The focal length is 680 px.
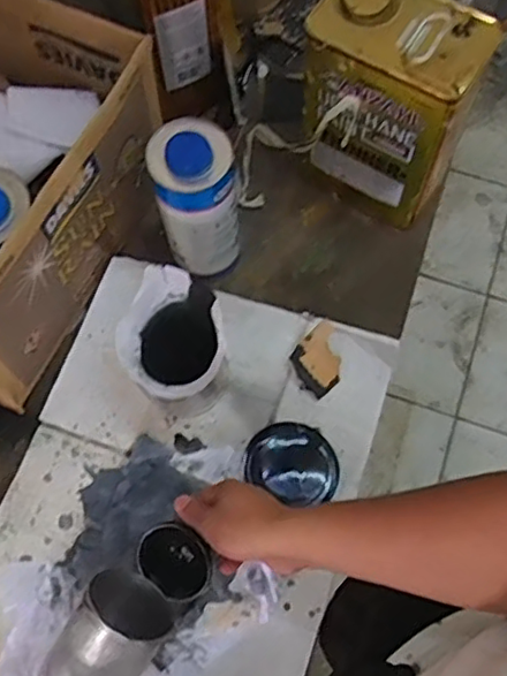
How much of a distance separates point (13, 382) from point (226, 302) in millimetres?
250

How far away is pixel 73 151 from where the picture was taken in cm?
63.6

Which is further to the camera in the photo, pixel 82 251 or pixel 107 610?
pixel 82 251

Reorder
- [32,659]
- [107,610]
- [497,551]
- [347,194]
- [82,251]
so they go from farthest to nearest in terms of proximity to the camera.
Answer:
1. [347,194]
2. [82,251]
3. [32,659]
4. [107,610]
5. [497,551]

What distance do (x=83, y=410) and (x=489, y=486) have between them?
456mm

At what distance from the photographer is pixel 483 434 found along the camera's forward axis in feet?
4.752

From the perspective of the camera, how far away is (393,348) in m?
0.764

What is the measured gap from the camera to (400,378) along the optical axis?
1503 mm

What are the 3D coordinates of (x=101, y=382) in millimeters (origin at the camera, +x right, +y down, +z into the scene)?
(-170, 50, 762)

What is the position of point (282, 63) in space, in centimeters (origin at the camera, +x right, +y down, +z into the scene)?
(3.9, -36.7, 90.8)

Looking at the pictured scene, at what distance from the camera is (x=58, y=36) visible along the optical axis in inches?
28.92

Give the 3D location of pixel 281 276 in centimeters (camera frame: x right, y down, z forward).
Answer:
(3.4, -7.4, 81.9)

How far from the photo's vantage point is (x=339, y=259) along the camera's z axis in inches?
32.54

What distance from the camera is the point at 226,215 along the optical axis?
71.5 centimetres

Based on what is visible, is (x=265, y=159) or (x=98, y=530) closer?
(x=98, y=530)

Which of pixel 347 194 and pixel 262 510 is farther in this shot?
pixel 347 194

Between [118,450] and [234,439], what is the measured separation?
12.7 cm

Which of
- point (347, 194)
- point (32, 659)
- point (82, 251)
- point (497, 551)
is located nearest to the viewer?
point (497, 551)

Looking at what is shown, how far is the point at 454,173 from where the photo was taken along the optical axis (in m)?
1.602

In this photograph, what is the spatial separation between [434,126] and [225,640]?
53.4 cm

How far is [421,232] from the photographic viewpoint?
0.823 m

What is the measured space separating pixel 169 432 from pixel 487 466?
94.9 centimetres

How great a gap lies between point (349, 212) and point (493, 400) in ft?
2.813
